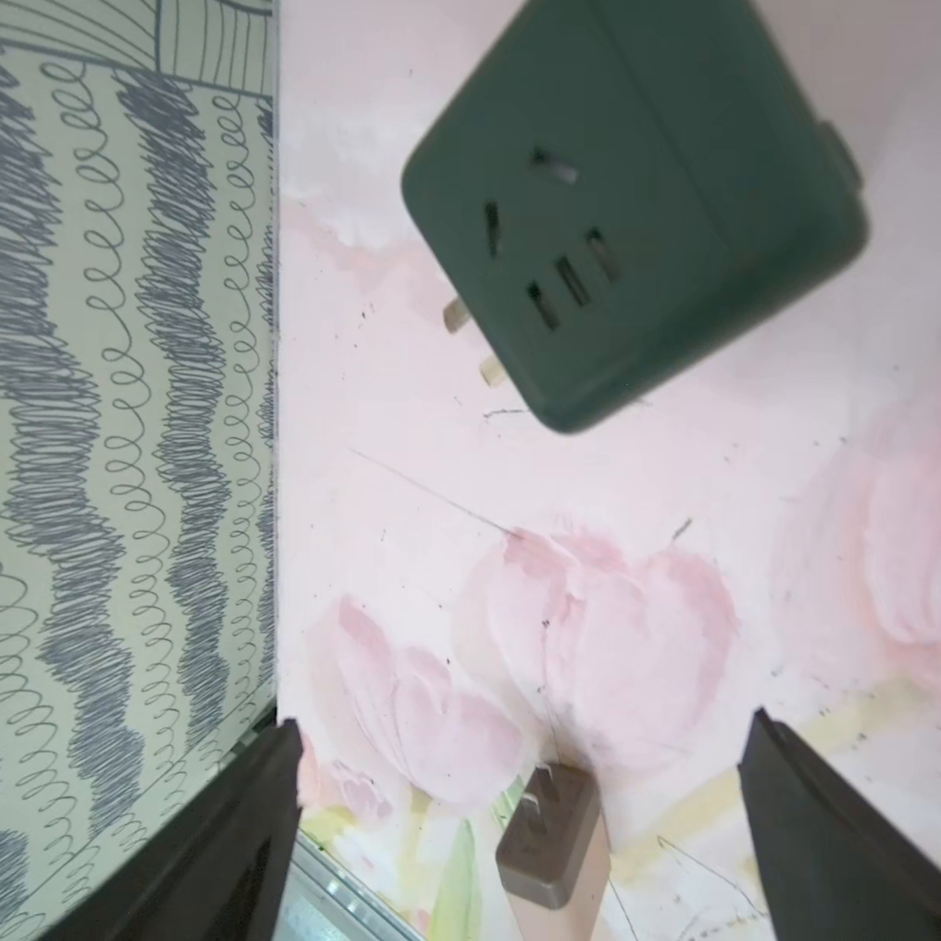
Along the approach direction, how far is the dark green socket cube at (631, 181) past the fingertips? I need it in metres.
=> Approx. 0.020 metres.
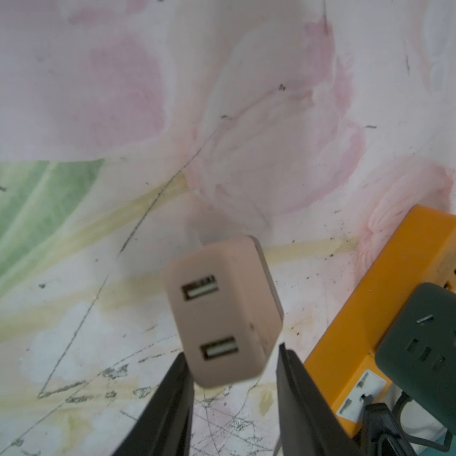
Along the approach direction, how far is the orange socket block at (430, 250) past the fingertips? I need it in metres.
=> Approx. 0.077 metres.
